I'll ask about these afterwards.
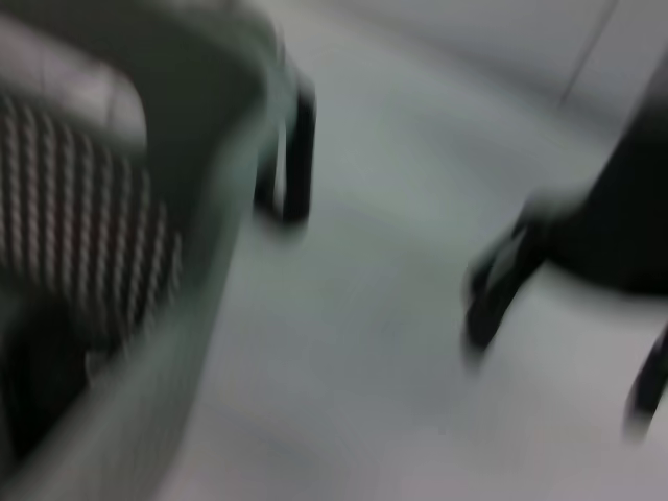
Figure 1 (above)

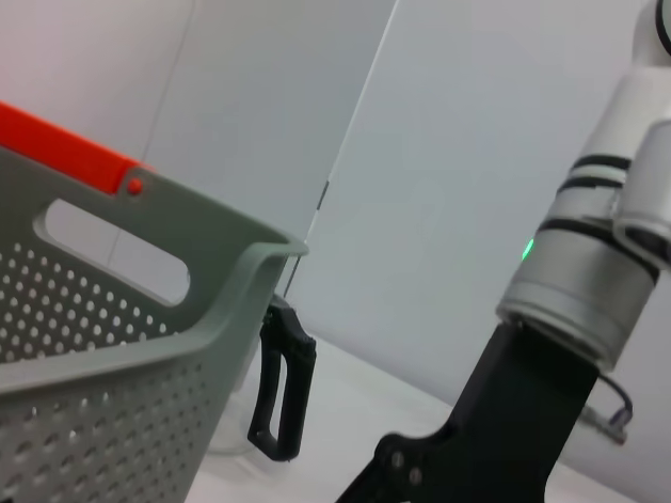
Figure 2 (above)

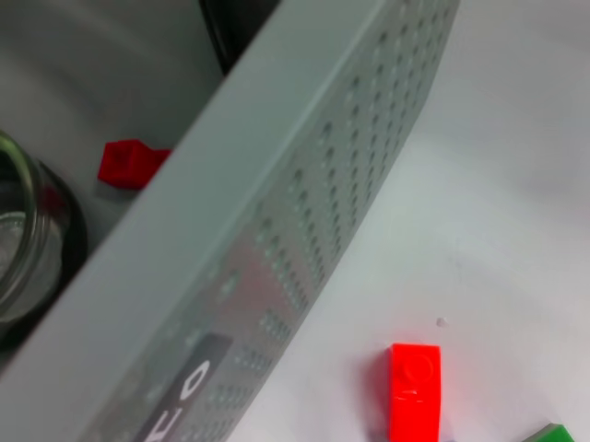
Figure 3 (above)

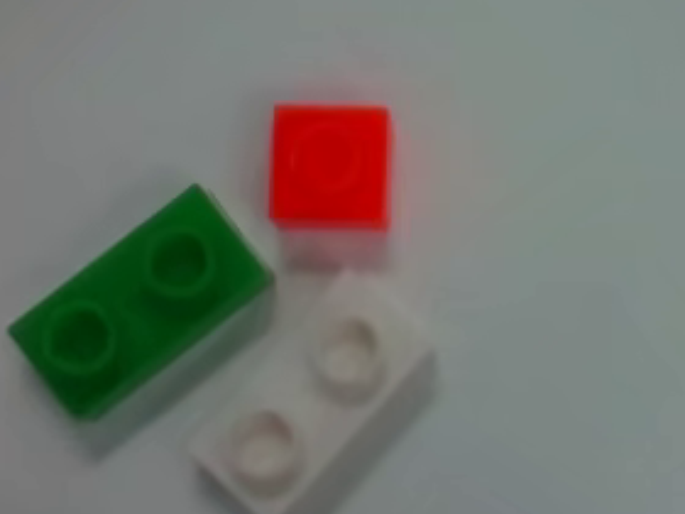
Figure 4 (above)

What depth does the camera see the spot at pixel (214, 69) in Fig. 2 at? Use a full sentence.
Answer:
From where the picture was taken, the spot at pixel (214, 69) in Fig. 2 is about 64.8 centimetres away.
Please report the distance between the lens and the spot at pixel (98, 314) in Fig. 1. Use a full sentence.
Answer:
The photo places the spot at pixel (98, 314) in Fig. 1 at a depth of 34.3 centimetres.
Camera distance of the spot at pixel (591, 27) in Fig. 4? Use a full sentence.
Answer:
The spot at pixel (591, 27) in Fig. 4 lies at roughly 20.2 centimetres from the camera.
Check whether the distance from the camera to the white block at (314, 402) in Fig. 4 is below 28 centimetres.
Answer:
Yes.
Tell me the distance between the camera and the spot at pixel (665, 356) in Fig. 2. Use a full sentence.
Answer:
The camera sees the spot at pixel (665, 356) in Fig. 2 at a depth of 75.3 centimetres.
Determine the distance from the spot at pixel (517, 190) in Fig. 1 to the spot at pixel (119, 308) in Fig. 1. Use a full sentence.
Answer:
The spot at pixel (517, 190) in Fig. 1 and the spot at pixel (119, 308) in Fig. 1 sit about 43.2 centimetres from each other.
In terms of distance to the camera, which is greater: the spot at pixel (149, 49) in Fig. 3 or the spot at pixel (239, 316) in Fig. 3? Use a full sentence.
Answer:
Depth comparison of the spot at pixel (149, 49) in Fig. 3 and the spot at pixel (239, 316) in Fig. 3: the farther is the spot at pixel (149, 49) in Fig. 3.
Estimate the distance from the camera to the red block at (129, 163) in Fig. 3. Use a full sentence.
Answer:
The photo places the red block at (129, 163) in Fig. 3 at a depth of 21.4 centimetres.
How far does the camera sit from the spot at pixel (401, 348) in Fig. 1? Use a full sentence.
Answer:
The spot at pixel (401, 348) in Fig. 1 has a depth from the camera of 43.4 centimetres.
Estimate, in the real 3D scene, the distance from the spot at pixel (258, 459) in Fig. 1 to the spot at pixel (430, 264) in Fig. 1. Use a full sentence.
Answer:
The estimated distance from the spot at pixel (430, 264) in Fig. 1 to the spot at pixel (258, 459) in Fig. 1 is 22.7 centimetres.
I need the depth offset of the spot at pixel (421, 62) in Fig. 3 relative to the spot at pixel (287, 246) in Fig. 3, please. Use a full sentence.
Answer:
Depth-wise, the spot at pixel (421, 62) in Fig. 3 exceeds the spot at pixel (287, 246) in Fig. 3 by 3.9 centimetres.
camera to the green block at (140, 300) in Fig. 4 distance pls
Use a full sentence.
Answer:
Measured from the camera, the green block at (140, 300) in Fig. 4 is 19.5 centimetres away.
